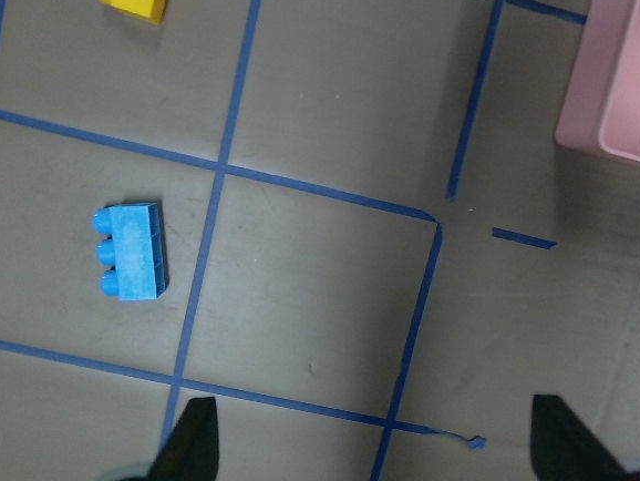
Depth reading at the blue brick seen at (131, 251)?
a: 105.7 cm
b: 50.5 cm
b
left or right to line up w/ the blue brick seen at (131, 251)?
a: left
b: right
a
